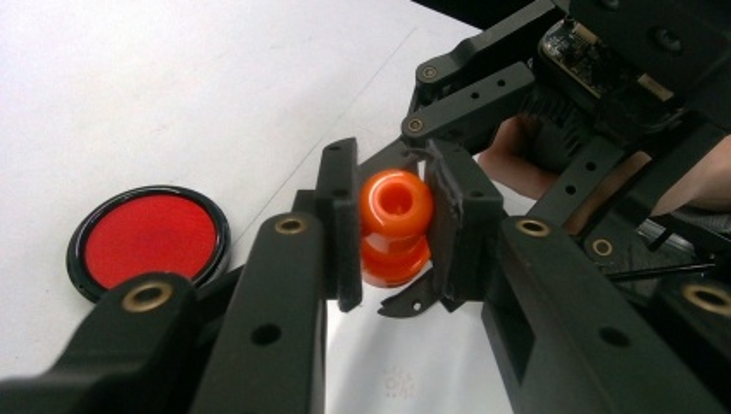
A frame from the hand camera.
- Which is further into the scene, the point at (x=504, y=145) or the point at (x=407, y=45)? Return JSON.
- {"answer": "point at (x=407, y=45)"}
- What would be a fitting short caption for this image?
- Gripper holding a glossy orange object
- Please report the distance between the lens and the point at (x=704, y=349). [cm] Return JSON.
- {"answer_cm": 5.0}
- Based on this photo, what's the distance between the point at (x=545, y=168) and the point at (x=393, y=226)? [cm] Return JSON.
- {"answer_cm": 10.7}
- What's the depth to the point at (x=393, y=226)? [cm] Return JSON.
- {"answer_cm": 9.5}
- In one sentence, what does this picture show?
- A black mechanical gripper grasps a shiny orange object over a white surface, with a round red pad in a black case nearby.
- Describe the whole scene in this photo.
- A dark gripper holds a glossy orange, rounded object with a hole in its top above a white surface. To the left lies a round red pad in a black rim, and a faint red mark shows on a white area below the gripper. At the right are more dark mechanical parts with an exposed circuit board, and part of a person's hand or arm is visible behind them.
